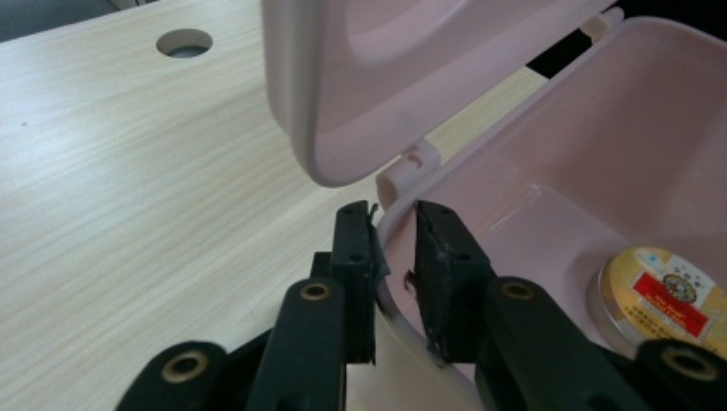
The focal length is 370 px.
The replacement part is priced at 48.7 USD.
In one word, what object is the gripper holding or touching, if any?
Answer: Box
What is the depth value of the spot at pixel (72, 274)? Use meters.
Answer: 0.209
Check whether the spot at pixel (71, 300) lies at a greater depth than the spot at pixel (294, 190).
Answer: no
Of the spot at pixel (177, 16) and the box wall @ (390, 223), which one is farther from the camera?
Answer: spot at pixel (177, 16)
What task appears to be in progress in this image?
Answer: Handling an open container
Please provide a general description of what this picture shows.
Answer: A black two-fingered gripper is positioned at the rim of an open pink box containing a round tin with a yellow label, on a light wood-grain table.
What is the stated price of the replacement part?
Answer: The replacement part is priced at 48.7 USD.
